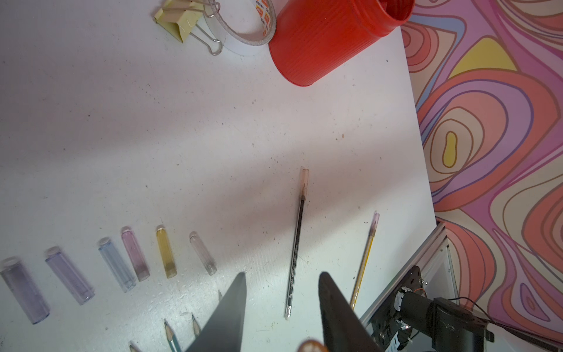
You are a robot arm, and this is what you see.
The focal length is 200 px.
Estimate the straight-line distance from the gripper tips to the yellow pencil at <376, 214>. ~37.9cm
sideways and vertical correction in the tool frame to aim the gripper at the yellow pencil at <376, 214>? right by 19.9cm / down by 17.4cm
